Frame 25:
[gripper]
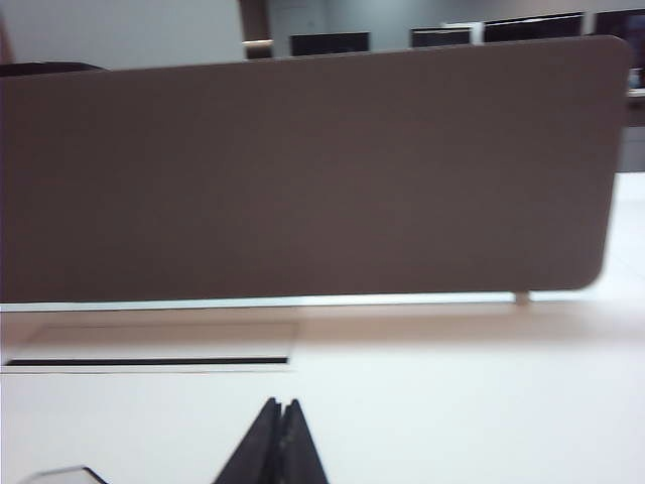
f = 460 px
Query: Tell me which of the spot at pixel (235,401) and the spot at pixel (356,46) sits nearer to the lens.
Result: The closer one is the spot at pixel (235,401).
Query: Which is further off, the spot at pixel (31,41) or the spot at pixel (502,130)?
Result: The spot at pixel (31,41), by depth.
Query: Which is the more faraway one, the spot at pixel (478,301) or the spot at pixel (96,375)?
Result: That would be the spot at pixel (478,301).
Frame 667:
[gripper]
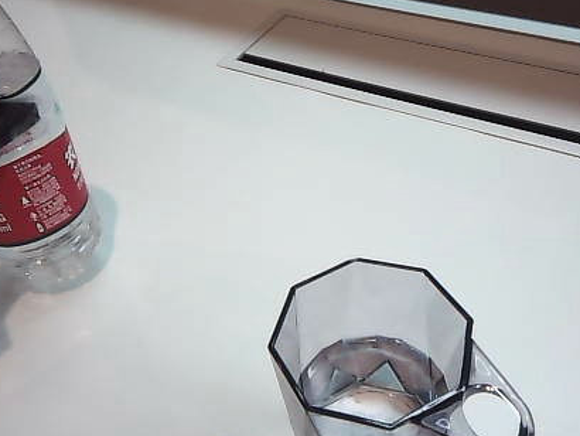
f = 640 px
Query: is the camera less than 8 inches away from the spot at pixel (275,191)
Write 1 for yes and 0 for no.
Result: 0
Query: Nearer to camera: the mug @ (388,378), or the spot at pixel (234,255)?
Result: That's the mug @ (388,378).
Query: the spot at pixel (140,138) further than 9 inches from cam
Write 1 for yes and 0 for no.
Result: 1
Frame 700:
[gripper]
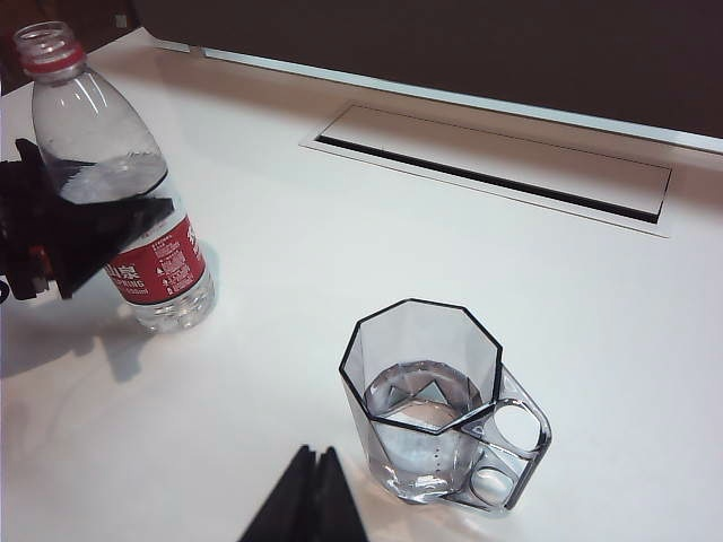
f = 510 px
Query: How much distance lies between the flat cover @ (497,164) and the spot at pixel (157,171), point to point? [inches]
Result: Approximately 13.9 inches.
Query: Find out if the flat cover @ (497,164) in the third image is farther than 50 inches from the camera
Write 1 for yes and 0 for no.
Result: 0
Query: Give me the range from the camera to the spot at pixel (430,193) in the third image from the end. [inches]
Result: I'd say 23.1 inches.
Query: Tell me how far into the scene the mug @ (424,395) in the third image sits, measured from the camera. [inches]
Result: 13.2 inches or so.
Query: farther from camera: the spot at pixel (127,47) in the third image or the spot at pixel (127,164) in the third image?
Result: The spot at pixel (127,47) in the third image lies farther out.
